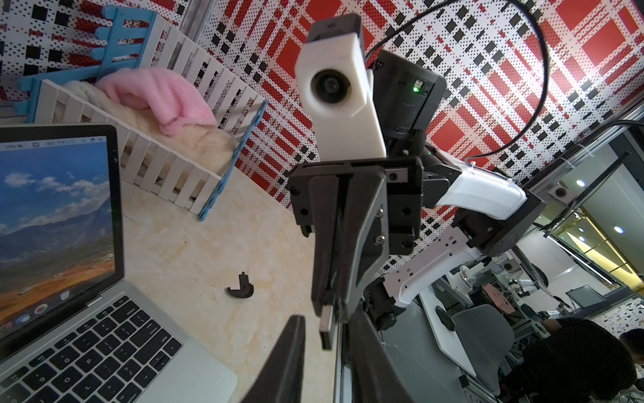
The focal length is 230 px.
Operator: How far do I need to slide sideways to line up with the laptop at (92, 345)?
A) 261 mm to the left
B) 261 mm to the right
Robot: A
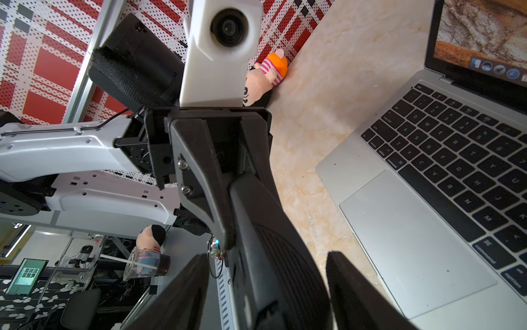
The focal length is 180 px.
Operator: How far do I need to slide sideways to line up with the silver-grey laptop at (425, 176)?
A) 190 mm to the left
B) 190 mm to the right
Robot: B
